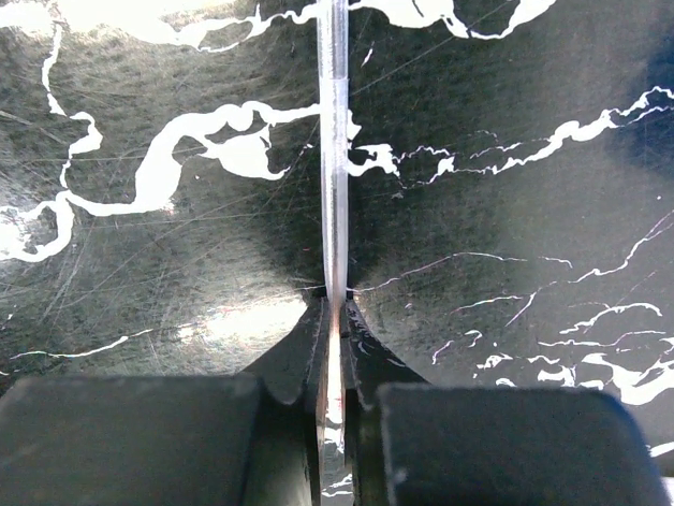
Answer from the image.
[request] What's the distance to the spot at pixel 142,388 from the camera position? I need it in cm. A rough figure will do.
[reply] About 3 centimeters.
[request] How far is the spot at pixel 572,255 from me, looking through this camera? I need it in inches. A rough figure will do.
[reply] About 6 inches.
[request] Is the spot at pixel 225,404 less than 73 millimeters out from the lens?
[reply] Yep.
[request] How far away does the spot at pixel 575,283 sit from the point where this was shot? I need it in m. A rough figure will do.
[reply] About 0.15 meters.
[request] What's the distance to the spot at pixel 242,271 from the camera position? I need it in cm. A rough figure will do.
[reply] About 14 centimeters.
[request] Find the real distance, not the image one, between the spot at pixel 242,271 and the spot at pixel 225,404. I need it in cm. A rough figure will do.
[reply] About 10 centimeters.
